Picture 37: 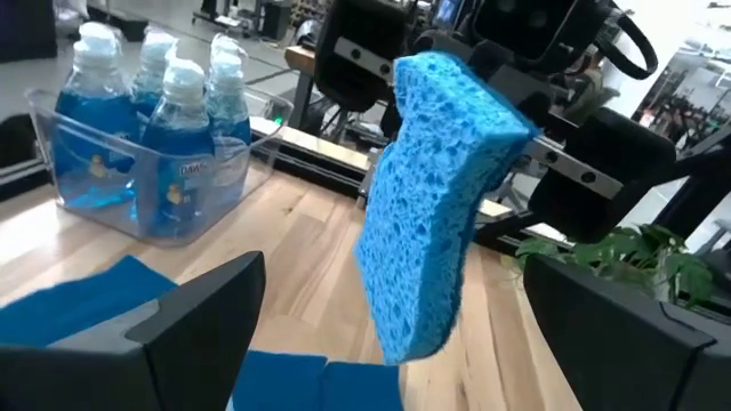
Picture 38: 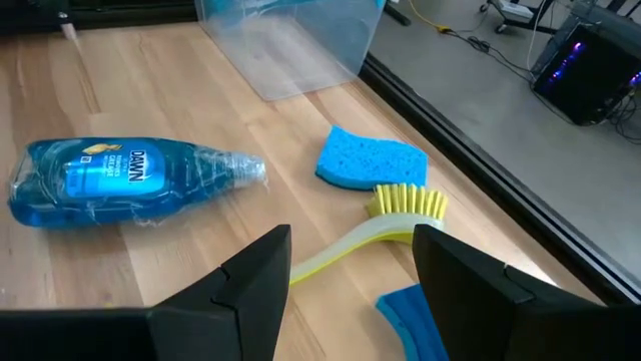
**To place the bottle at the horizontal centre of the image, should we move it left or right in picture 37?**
right

